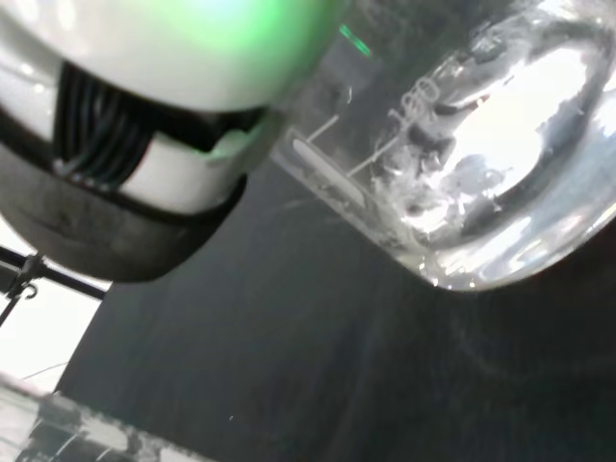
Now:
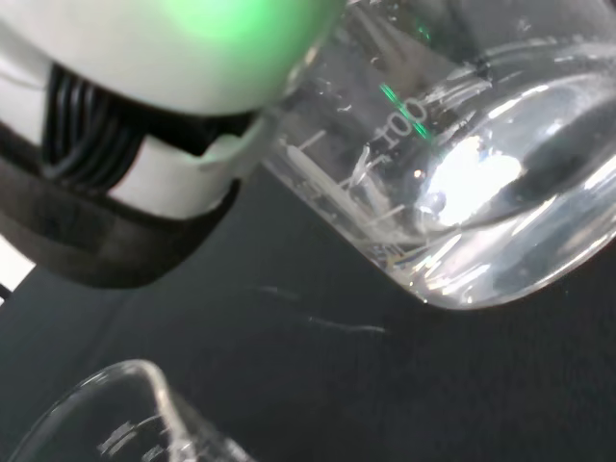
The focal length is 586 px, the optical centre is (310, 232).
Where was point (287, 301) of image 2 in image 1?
[307, 211]
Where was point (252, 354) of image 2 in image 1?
[271, 289]
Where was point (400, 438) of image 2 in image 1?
[443, 348]
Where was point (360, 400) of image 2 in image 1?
[387, 307]
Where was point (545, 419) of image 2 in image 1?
out of view
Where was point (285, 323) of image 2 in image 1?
[304, 238]
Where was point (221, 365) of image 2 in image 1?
[242, 314]
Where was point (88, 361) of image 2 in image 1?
[140, 350]
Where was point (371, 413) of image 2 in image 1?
[401, 321]
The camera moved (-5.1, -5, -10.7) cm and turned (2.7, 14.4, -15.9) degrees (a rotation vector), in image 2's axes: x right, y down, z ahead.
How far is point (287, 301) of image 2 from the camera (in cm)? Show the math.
In image 1: (307, 211)
Lens distortion: small
Without the rotation = (307, 211) rotated by (-2.7, -14.4, 15.9) degrees = (161, 217)
Shift in x = 161 - 287 = -126 px
Pixels from centre = 161 - 310 = -149 px
Depth = (focal length * move right - pixels from centre * move ahead) / shift = (586 * (-5.1) - (-149) * (-10.7)) / (-126) = (-2988.6 - 1594.3) / (-126) = -4582.9 / (-126) = 36.4 cm
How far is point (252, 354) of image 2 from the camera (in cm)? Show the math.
In image 1: (271, 289)
Lens distortion: small
Without the rotation = (271, 289) rotated by (-2.7, -14.4, 15.9) degrees = (99, 286)
Shift in x = 99 - 252 = -153 px
Pixels from centre = 99 - 310 = -211 px
Depth = (focal length * move right - pixels from centre * move ahead) / shift = (586 * (-5.1) - (-211) * (-10.7)) / (-153) = (-2988.6 - 2257.7) / (-153) = -5246.3 / (-153) = 34.3 cm
